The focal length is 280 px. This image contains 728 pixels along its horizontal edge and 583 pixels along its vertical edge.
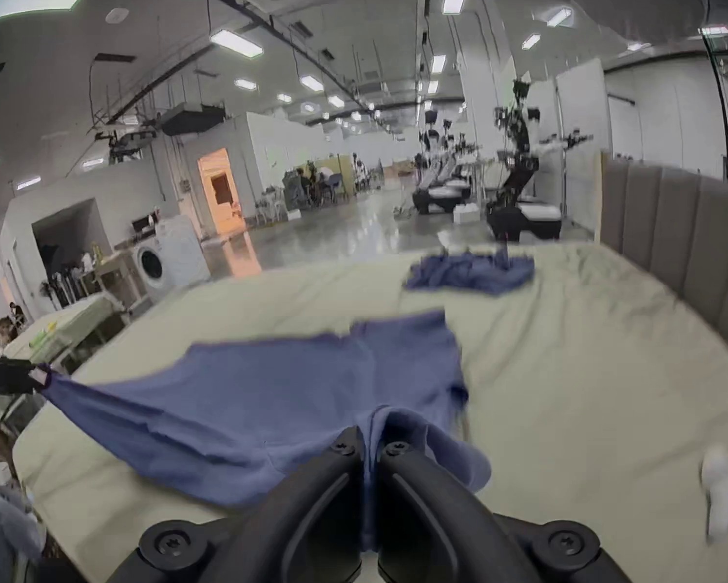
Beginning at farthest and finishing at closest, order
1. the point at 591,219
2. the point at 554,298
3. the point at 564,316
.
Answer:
the point at 591,219
the point at 554,298
the point at 564,316

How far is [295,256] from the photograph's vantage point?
10.646 ft

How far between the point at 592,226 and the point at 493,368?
2832 millimetres

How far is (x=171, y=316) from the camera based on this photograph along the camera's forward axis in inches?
35.38

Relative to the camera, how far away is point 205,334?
27.46 inches

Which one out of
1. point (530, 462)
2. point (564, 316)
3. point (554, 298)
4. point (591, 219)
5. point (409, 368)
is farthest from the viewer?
point (591, 219)

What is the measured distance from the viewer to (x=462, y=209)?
319.7 centimetres

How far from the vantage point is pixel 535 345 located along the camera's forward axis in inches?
16.79

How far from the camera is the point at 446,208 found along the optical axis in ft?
12.38

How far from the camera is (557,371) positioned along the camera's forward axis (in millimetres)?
358

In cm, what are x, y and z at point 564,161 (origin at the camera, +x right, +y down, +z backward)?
(231.0, -157.7, -248.1)

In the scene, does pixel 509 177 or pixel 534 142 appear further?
pixel 509 177

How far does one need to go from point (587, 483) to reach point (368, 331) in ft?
1.44

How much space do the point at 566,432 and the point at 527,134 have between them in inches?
96.46

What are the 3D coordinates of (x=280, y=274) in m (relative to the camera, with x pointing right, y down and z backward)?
(-0.326, -0.070, -1.053)

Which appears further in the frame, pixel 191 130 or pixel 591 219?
pixel 191 130

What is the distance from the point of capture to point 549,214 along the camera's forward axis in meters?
2.04

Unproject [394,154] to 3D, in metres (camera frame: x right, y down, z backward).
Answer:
(0.829, -3.755, -7.045)

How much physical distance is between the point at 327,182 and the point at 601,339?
7151 millimetres

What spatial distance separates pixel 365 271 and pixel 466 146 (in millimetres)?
3639

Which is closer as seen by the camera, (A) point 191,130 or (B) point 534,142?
(B) point 534,142

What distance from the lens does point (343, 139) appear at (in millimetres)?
7179

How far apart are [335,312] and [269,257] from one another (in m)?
3.10
